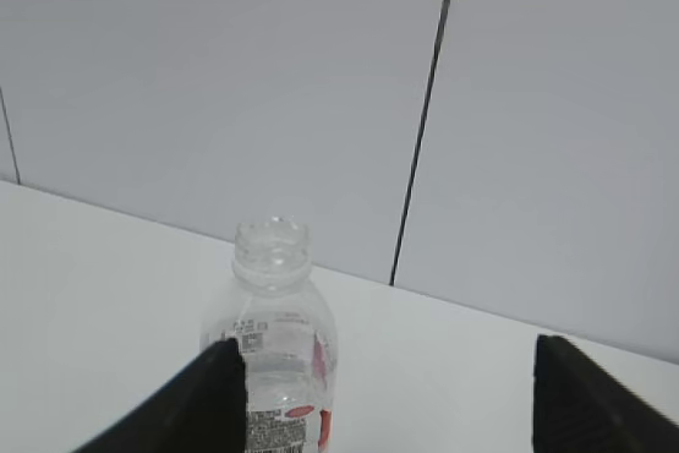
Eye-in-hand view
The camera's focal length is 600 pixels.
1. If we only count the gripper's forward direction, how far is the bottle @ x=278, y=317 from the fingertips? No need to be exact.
about 12 cm
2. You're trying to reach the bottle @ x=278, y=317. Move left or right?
left
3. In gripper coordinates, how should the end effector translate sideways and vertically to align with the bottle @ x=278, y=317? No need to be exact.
left: 4 cm, down: 5 cm
